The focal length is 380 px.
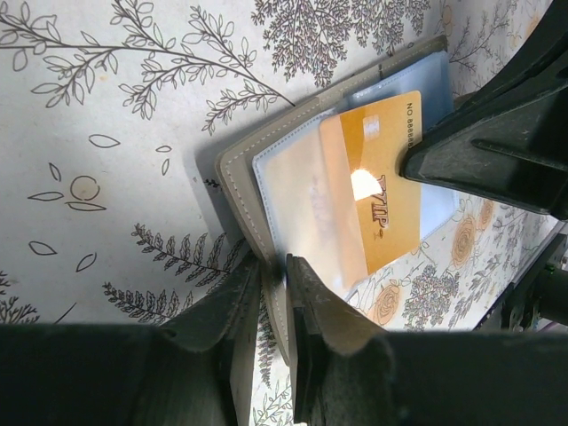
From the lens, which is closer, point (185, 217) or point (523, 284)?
point (185, 217)

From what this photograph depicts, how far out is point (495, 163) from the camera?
0.615 feet

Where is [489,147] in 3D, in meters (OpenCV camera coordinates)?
(0.097, -0.031, 0.180)

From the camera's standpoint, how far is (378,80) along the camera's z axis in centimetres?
18.1

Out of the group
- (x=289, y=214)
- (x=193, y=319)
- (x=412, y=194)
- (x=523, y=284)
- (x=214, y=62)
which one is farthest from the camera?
(x=523, y=284)

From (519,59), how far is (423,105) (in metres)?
0.049

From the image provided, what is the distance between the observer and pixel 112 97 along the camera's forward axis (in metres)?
0.105

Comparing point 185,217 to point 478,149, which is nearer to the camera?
point 185,217

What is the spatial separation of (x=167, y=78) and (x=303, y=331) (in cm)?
8.4

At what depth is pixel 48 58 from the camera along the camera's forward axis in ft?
0.306

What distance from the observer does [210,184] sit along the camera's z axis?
0.132 m

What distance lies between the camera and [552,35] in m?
0.181

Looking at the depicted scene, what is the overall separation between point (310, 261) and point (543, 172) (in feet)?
0.413

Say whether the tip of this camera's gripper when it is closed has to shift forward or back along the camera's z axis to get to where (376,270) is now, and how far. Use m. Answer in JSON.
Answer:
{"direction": "forward", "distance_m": 0.051}

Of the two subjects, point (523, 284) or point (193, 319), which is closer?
point (193, 319)

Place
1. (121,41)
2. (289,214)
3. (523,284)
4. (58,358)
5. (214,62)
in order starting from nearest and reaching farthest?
(58,358), (121,41), (214,62), (289,214), (523,284)

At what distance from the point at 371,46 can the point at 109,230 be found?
139 millimetres

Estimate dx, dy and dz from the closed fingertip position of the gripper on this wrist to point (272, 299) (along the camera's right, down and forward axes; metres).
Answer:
(-0.001, 0.015, 0.005)

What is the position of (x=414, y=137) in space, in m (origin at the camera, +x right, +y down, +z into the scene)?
(0.062, -0.036, 0.182)

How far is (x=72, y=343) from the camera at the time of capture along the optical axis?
0.104 feet

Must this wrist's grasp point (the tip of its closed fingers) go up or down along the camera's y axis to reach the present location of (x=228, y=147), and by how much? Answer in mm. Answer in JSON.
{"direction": "up", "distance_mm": 42}

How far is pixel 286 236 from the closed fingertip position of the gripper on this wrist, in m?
0.012

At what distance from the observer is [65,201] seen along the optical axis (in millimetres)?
102

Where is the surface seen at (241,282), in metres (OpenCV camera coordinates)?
(-0.012, 0.020, 0.108)

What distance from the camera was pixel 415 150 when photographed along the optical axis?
180mm

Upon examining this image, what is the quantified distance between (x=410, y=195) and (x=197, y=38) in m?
0.130
